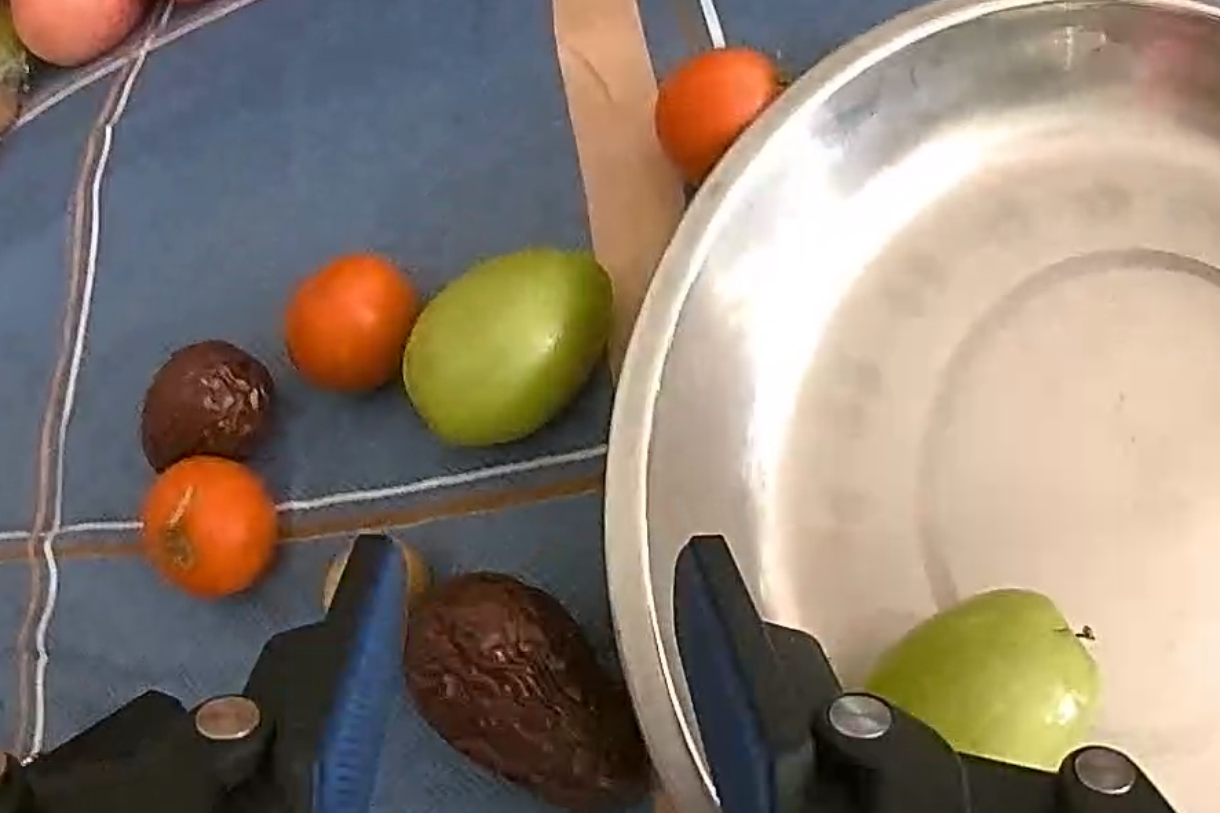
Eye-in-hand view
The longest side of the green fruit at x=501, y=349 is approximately 5 centimeters.
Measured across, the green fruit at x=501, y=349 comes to 4 centimeters.
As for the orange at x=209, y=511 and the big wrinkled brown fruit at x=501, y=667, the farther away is the orange.
